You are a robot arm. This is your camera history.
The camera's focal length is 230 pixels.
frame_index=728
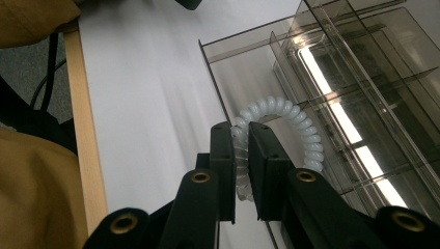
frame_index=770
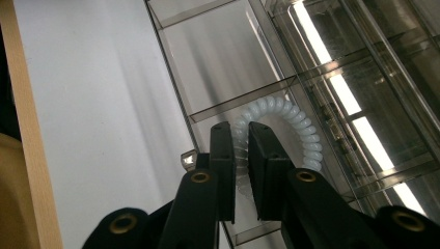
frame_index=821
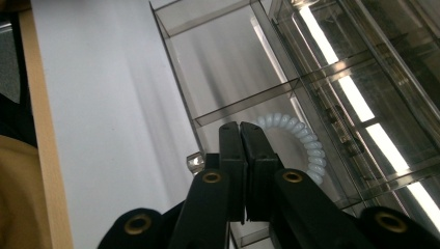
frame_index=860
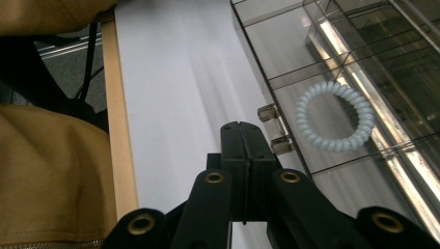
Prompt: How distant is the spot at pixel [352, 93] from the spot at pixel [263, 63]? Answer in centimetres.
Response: 12.5 centimetres

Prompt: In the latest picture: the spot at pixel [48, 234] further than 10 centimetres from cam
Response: yep

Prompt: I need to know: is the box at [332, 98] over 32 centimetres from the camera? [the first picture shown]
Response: nope

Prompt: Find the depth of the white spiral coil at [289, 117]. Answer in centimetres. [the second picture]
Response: 12.9 centimetres

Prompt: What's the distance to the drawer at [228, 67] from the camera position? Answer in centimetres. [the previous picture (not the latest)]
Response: 22.6 centimetres

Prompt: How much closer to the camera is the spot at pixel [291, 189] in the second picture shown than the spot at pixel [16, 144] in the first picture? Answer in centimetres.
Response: 18.2 centimetres

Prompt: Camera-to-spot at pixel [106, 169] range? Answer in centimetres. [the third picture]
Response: 20.1 centimetres

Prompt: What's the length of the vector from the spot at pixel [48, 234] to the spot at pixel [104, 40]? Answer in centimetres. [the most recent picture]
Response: 25.2 centimetres

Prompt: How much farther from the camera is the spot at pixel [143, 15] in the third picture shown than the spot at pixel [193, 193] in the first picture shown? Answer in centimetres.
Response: 18.3 centimetres

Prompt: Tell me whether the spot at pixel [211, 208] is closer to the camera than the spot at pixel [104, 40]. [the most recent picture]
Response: yep

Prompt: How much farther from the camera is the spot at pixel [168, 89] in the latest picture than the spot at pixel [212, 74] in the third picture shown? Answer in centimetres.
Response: 3.6 centimetres

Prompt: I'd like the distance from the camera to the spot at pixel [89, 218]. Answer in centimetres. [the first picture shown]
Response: 23.7 centimetres

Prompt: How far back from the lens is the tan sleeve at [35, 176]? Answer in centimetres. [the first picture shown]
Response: 23.7 centimetres

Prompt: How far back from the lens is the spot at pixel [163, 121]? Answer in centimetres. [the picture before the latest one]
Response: 21.2 centimetres

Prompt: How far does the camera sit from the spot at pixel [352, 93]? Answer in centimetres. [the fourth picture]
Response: 16.1 centimetres

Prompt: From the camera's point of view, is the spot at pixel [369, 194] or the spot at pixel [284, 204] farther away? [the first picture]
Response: the spot at pixel [369, 194]

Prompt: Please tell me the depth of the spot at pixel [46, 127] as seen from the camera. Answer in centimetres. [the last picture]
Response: 24.9 centimetres

